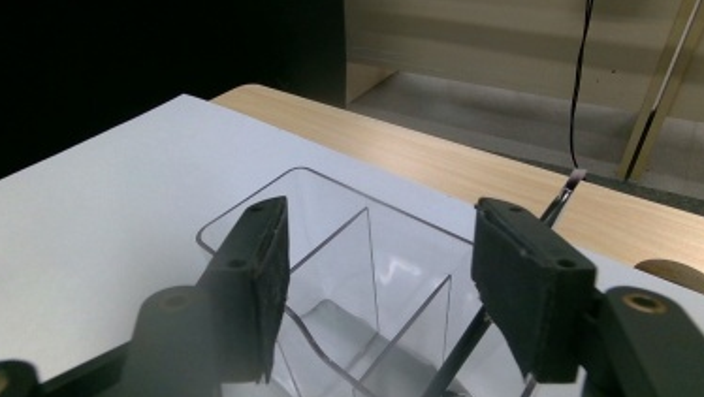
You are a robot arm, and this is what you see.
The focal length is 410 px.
The depth at the point at x=170, y=269 is 288mm.
The range from the camera to the point at x=416, y=63 is 1505mm.
Seen from the camera, the point at x=383, y=76 lies at a depth of 2035mm.
Between the point at x=74, y=115 and the point at x=12, y=313, the one that lies farther from the camera is the point at x=74, y=115.
Relative to the camera, the point at x=420, y=2 sits at a depth of 1367mm.
The point at x=72, y=206 is at a depth of 361mm.
